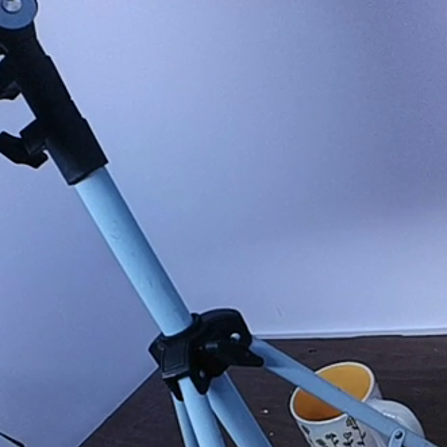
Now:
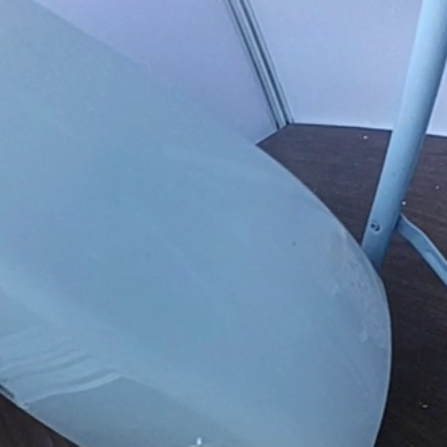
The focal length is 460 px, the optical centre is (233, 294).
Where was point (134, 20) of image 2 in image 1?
[48, 279]
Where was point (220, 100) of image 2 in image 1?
[127, 331]
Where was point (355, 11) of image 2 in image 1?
[217, 248]
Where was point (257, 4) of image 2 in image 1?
hidden
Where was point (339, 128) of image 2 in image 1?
hidden
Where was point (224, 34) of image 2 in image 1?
[122, 274]
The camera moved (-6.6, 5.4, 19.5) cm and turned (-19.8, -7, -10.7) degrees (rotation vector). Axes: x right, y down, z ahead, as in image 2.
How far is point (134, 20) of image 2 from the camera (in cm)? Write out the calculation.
Same point in image 1: (48, 279)
Lens distortion: too large to triangulate
Depth by eye ≈ 63.2 cm
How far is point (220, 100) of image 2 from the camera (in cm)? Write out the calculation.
Same point in image 1: (127, 331)
Lens distortion: too large to triangulate
Depth by eye ≈ 77.0 cm
